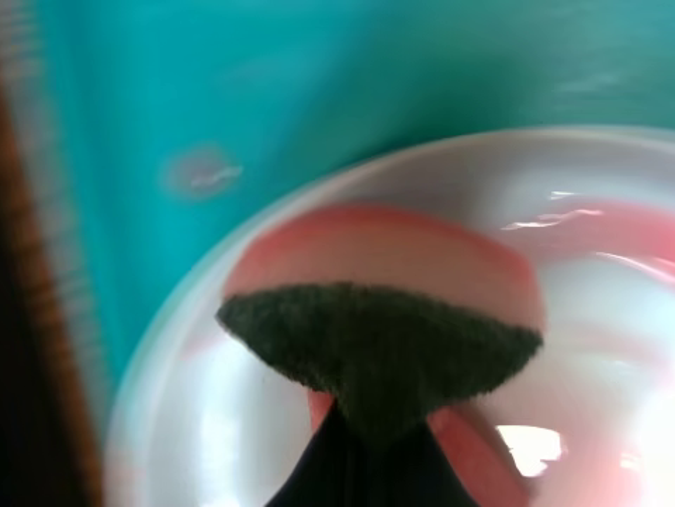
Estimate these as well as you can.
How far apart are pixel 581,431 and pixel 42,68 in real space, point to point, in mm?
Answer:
174
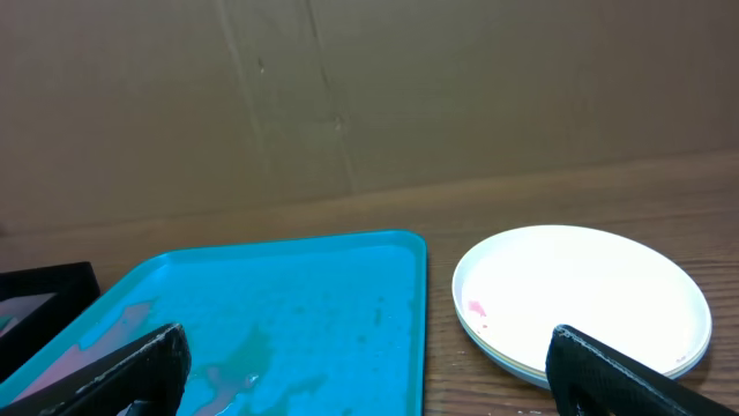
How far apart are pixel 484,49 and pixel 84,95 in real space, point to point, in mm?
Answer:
680
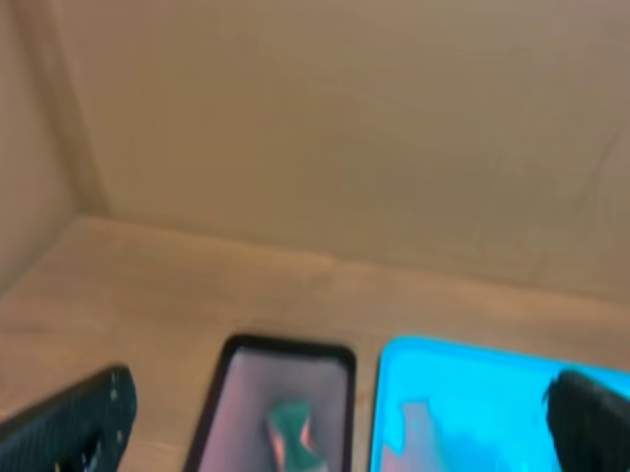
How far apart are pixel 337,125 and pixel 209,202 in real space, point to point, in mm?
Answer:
290
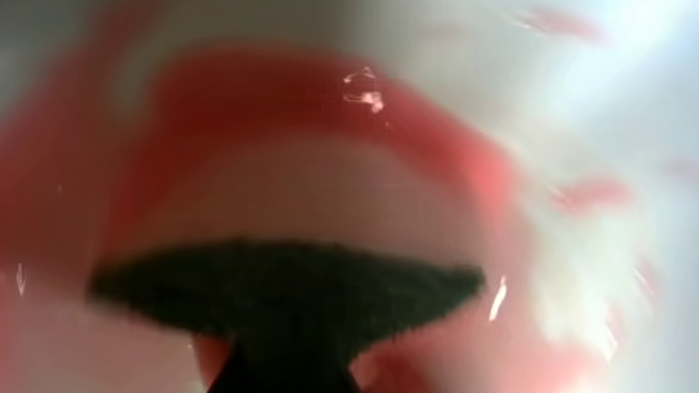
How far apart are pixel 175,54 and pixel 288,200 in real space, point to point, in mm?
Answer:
28
